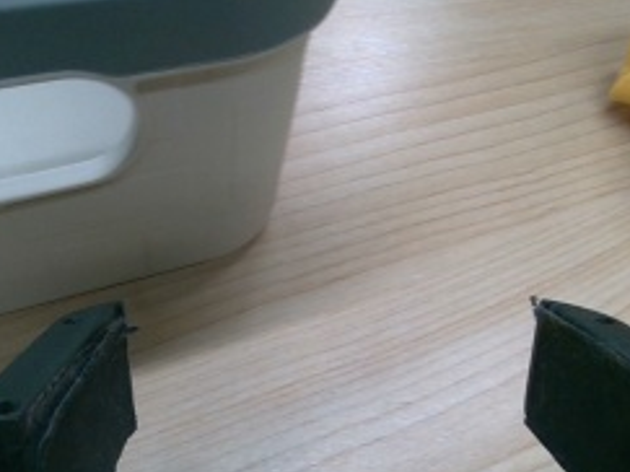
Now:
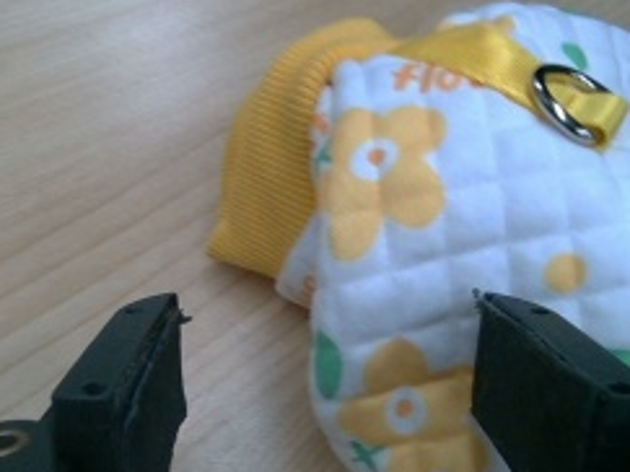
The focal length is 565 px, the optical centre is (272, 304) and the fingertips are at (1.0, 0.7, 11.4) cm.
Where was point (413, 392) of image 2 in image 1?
out of view
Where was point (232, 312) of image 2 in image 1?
[605, 141]
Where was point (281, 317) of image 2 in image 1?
out of view
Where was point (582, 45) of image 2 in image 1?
out of view
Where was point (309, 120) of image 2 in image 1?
out of view
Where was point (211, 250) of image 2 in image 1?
[612, 93]
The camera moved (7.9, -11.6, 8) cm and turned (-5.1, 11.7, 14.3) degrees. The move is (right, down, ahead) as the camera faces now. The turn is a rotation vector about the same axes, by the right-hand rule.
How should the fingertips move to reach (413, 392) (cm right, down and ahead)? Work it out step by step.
Match in image 1: out of view, so can't triangulate
Estimated depth ≈ 11.0 cm
Right of the camera = (x - centre x) × depth / focal length = (413 - 272) × 11.0 / 565 = 2.7 cm
Down from the camera = (y - centre y) × depth / focal length = (392 - 304) × 11.0 / 565 = 1.7 cm
From the fingertips = (right, down, depth) - fingertips = (2.7, 1.7, 11.0) - (1.0, 0.7, 11.4) = (1.7, 1.0, -0.4) cm
Is that point where the fingertips would close? yes
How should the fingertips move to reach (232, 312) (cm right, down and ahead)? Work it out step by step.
Match in image 1: (605, 141)
Lens distortion: small
Without the rotation = (605, 141) rotated by (5.1, -11.7, -14.3) degrees = (422, 41)
Parallax in y = 41 - 312 = -271 px
Pixels from centre = 41 - 304 = -263 px
Depth = (focal length × move down - pixels from centre × move ahead) / parallax = (565 × (-11.6) - (-263) × 8) / (-271) = (-6554 - (-2104)) / (-271) = -4450 / (-271) = 16.4 cm
Right of the camera = (x - centre x) × depth / focal length = (232 - 272) × 16.4 / 565 = -1.2 cm
Down from the camera = (y - centre y) × depth / focal length = (312 - 304) × 16.4 / 565 = 0.2 cm
From the fingertips = (right, down, depth) - fingertips = (-1.2, 0.2, 16.4) - (1.0, 0.7, 11.4) = (-2.2, -0.5, 5.0) cm
Is that point where the fingertips would close? no
